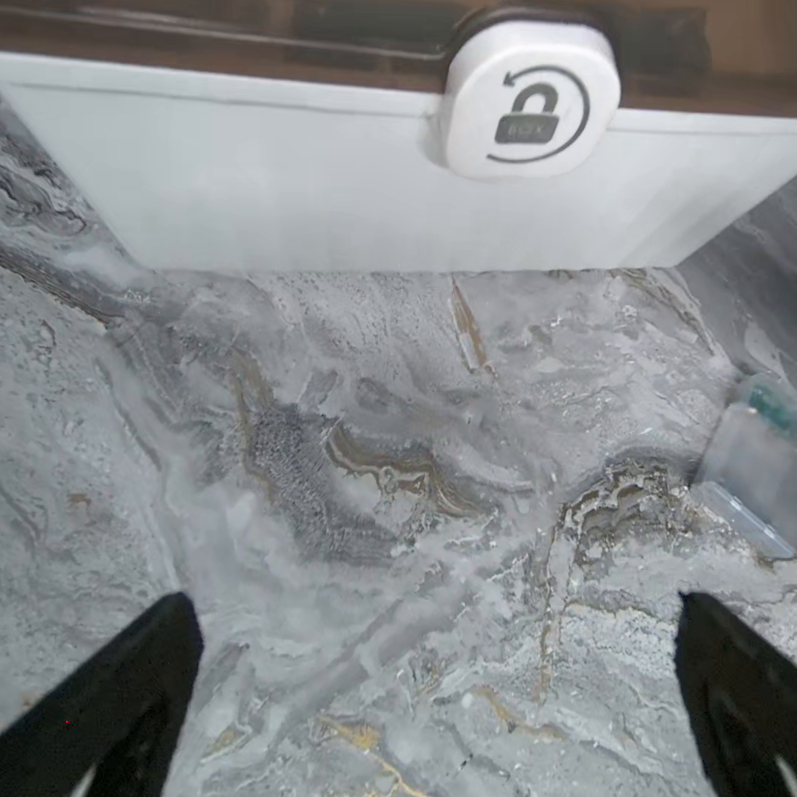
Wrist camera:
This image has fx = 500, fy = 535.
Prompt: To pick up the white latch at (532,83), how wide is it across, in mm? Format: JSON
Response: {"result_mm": 50}

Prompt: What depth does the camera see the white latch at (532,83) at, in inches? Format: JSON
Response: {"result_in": 5.5}

